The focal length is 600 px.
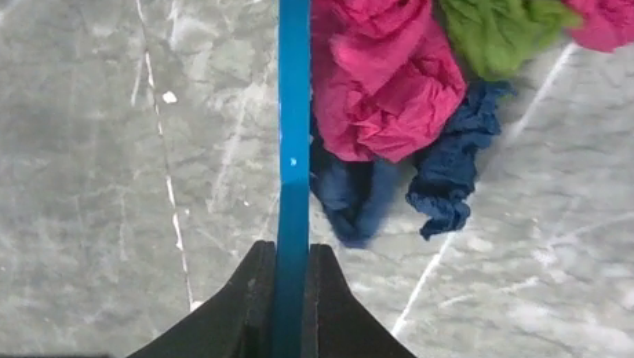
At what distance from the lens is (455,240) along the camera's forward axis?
252 millimetres

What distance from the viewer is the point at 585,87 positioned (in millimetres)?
204

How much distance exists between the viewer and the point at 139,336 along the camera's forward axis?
1.221ft

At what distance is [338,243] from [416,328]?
0.183 ft

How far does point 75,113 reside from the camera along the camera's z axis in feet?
0.99

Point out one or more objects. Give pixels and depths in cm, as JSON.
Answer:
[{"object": "flat blue hand brush", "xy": [292, 98], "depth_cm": 12.1}, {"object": "paper scraps", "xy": [385, 57], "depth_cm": 18.1}]

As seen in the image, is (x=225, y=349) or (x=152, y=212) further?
(x=152, y=212)

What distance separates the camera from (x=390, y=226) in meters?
0.26

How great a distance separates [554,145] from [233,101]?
0.13m

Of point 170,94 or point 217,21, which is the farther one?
point 170,94

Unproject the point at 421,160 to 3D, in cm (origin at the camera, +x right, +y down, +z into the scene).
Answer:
(3.7, -0.7, 21.1)

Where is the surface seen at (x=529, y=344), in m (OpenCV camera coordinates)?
(0.094, 0.073, 0.262)

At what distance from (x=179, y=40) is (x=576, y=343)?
213 mm

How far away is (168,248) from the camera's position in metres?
0.32

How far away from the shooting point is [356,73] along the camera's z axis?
0.18 m

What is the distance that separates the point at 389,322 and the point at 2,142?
23.5 centimetres

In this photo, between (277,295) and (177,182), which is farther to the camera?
(177,182)

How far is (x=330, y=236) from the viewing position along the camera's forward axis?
276mm
